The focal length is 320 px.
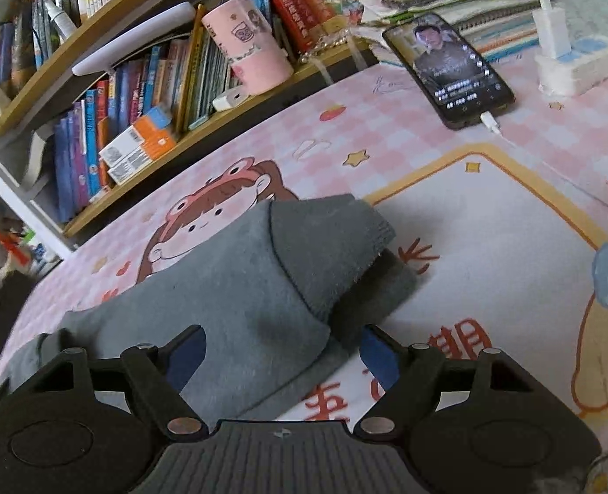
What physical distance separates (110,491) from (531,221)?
0.214 m

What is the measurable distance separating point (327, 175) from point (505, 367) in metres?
0.241

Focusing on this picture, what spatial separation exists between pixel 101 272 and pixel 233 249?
338 mm

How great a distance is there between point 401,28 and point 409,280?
29.6 centimetres

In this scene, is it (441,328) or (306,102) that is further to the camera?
(306,102)

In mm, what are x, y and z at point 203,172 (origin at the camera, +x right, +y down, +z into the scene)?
(-149, -113, 467)

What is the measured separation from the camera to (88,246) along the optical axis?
53.2cm

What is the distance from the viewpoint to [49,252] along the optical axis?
2.035ft

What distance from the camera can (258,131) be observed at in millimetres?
474

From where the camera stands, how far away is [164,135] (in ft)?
1.686

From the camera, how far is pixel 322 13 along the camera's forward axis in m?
0.520

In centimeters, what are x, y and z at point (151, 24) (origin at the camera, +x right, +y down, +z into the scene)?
(-21.7, -33.2, 36.3)

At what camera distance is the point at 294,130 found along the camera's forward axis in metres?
0.409

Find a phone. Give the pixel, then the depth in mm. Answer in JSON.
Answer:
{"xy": [449, 70], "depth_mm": 253}

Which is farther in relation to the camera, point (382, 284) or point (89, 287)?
point (89, 287)

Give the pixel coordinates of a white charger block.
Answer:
(573,65)

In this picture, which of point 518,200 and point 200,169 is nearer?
point 518,200

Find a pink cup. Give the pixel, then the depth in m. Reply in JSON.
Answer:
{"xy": [247, 43], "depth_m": 0.420}

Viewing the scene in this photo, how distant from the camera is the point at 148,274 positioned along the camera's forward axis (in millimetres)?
327

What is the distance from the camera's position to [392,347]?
0.334ft
